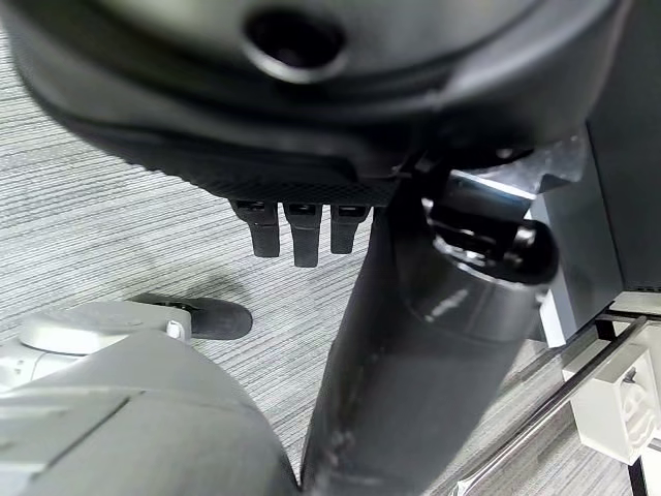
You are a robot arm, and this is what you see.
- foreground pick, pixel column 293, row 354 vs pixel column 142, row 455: Pixel column 142, row 455
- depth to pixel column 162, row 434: 4.9 in
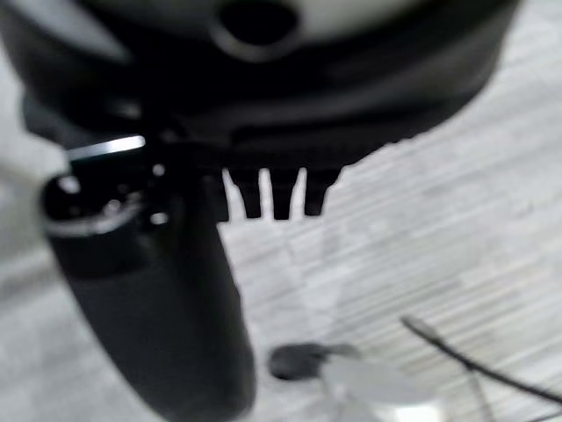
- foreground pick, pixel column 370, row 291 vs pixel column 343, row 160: Pixel column 343, row 160
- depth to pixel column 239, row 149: 2.5 in
